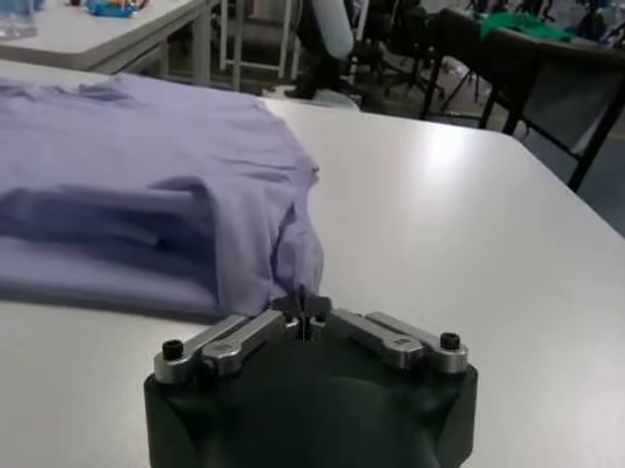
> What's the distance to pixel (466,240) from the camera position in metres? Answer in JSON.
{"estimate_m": 0.321}
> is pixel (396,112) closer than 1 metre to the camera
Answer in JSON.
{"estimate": false}
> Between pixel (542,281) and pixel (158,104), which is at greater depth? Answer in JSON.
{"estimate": "pixel (158,104)"}
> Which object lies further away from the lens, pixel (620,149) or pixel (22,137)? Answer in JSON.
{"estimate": "pixel (620,149)"}
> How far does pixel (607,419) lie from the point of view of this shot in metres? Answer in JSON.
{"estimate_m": 0.203}
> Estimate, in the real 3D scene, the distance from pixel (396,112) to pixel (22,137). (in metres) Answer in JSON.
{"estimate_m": 3.125}
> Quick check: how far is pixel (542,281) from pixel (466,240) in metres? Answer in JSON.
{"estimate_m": 0.059}
